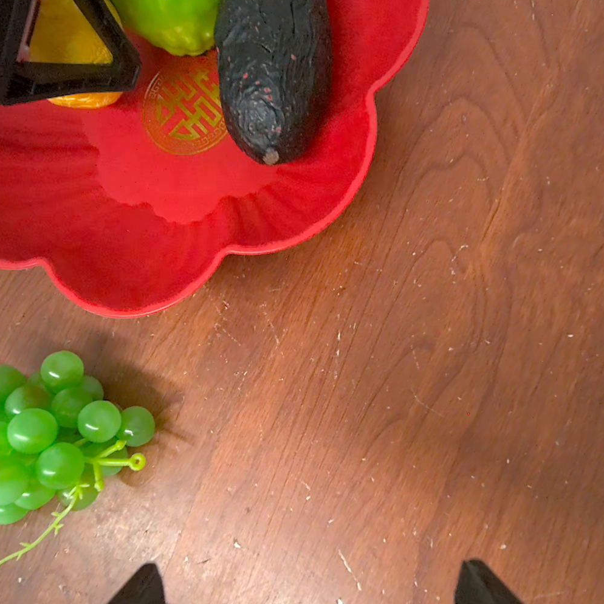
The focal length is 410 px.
1. which direction does the red bowl seen at [121, 195] have to move sideways to be centered in the pic?
right
2. which way do i move the gripper sideways to get away from the dark avocado?
right
3. If someone slid the dark avocado over to the red bowl seen at [121, 195], would it travel up or down in the frame?
down
